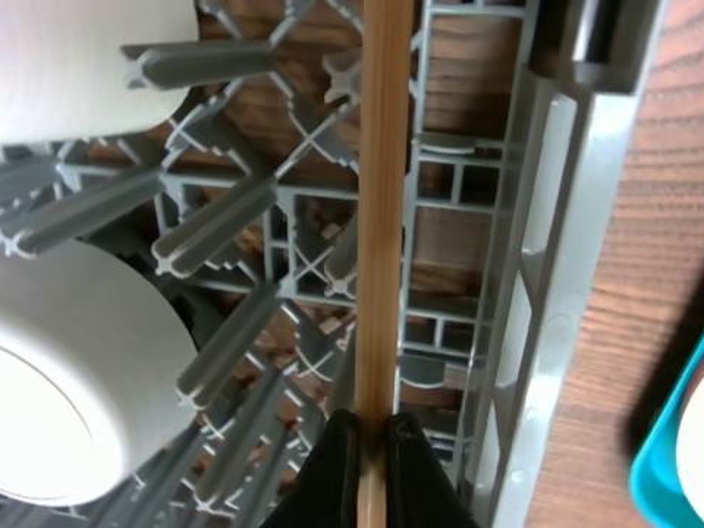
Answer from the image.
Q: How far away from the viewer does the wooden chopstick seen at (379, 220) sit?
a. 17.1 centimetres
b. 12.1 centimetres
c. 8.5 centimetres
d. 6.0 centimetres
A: c
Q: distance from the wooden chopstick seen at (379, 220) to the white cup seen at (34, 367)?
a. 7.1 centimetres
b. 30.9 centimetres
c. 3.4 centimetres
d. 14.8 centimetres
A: d
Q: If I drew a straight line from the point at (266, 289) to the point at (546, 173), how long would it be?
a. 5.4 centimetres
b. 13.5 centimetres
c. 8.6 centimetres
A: b
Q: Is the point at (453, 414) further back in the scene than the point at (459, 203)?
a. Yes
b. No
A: a
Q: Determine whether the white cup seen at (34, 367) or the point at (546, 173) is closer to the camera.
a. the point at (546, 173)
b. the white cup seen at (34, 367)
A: a
